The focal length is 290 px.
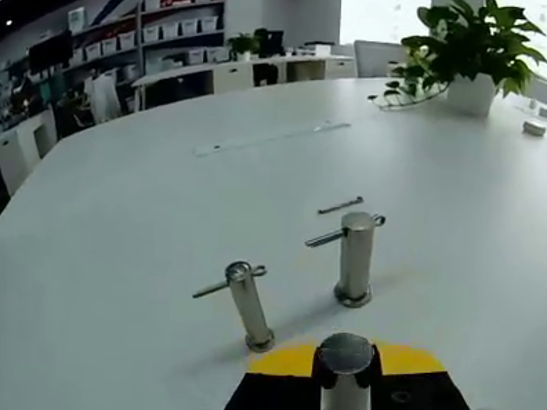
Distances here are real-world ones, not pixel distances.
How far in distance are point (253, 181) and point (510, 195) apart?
0.333m

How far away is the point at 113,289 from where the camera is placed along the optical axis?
22.2 cm

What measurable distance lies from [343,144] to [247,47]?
3083mm

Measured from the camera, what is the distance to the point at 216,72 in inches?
103.22

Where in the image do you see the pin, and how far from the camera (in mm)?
(347,399), 91 mm

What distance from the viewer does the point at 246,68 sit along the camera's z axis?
2.672m

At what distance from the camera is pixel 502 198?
28.0 cm

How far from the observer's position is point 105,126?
2.675 feet

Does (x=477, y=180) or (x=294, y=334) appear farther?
(x=477, y=180)

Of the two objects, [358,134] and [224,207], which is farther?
[358,134]

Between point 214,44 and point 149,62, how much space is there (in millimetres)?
1191

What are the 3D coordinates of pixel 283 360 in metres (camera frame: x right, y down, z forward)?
(0.001, 0.054, 0.092)

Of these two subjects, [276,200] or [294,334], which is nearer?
[294,334]

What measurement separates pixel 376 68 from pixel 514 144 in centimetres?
122.8

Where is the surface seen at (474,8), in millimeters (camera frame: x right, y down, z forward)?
(1605, -1784, 1667)

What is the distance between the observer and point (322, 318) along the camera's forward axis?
0.181 m

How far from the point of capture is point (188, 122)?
0.663 metres

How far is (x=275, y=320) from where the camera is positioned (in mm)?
184
